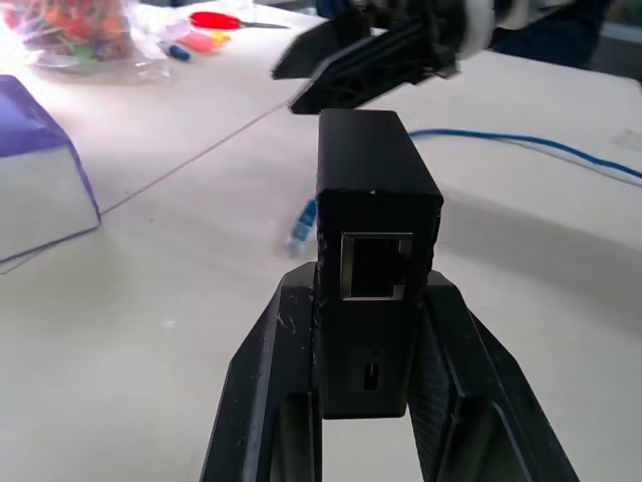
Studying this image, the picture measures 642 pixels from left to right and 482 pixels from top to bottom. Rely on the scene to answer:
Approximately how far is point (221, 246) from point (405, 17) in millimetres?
161

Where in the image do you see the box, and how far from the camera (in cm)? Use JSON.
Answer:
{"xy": [377, 190], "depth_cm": 6.8}

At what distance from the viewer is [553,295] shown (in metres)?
0.233

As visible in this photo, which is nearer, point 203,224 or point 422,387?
point 422,387

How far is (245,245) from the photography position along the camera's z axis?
0.809 ft

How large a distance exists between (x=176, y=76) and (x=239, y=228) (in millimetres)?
292

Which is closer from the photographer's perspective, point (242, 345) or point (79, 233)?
point (242, 345)

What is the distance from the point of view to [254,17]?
69.5 cm

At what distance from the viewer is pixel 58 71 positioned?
0.444m

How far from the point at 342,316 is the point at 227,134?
31.7 centimetres

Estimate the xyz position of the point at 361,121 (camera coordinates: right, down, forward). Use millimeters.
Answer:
(10, -30, 98)

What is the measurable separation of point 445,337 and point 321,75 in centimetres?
15.4

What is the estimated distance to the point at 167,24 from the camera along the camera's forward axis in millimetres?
510

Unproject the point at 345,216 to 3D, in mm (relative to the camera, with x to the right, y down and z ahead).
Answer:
(4, -5, 69)

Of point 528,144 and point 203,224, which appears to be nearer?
point 203,224

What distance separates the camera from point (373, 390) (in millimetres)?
84

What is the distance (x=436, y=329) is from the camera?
2.81 inches

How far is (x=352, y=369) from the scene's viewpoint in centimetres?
8.1
